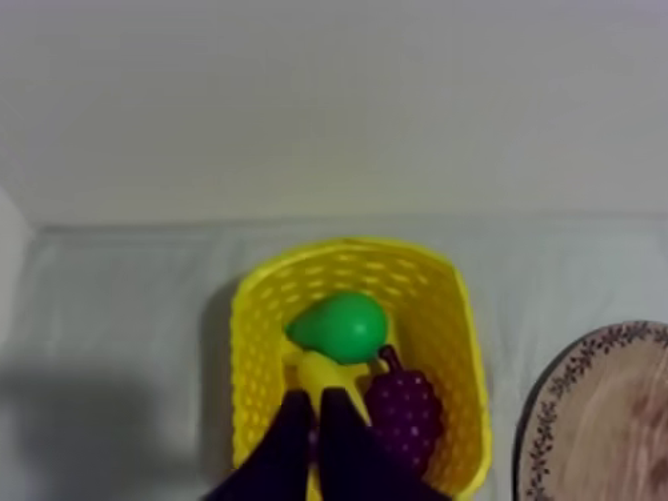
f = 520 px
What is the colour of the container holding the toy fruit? The container is yellow.
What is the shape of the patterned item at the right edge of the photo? The item appears to be round, although part of it lies outside the photo.
Checking: how far is the spot at pixel column 322, row 95 from my camera right now, in millimetres? 400 millimetres.
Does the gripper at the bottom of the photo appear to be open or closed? Closed, or nearly closed.
Give the depth of the green pear at pixel column 339, row 327 relative to the camera. Report lengths in millimetres. 428 millimetres.
